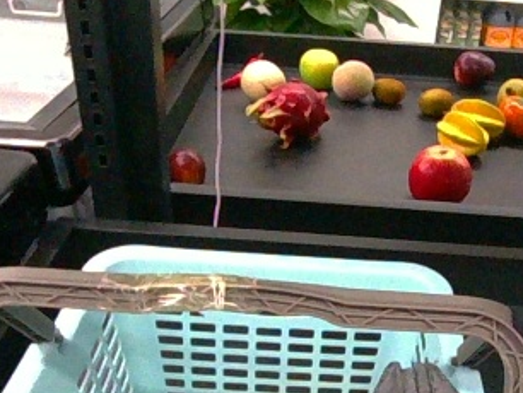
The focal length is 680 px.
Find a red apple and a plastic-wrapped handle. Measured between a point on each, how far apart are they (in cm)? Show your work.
Red apple: at (440, 173), depth ≈ 101.7 cm
Plastic-wrapped handle: at (19, 291), depth ≈ 32.3 cm
Offset across the image ≈ 33.3 cm
Depth offset = 101.7 - 32.3 = 69.4 cm
Total distance = √(offset across the image² + depth offset²) = √(33.3² + 69.4²) = 77.0 cm
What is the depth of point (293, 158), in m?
1.171
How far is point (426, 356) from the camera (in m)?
0.505
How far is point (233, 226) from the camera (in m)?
0.917
